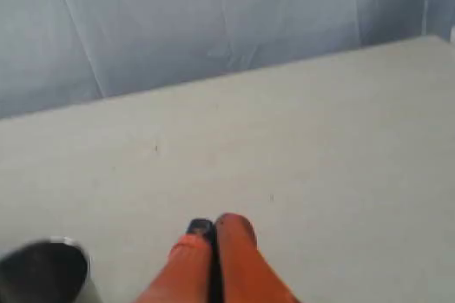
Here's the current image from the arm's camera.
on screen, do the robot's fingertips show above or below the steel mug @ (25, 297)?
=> Above
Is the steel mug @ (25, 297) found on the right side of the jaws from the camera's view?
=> No
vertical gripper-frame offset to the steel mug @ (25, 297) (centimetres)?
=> 14.5 down
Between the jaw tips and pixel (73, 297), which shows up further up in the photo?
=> The jaw tips
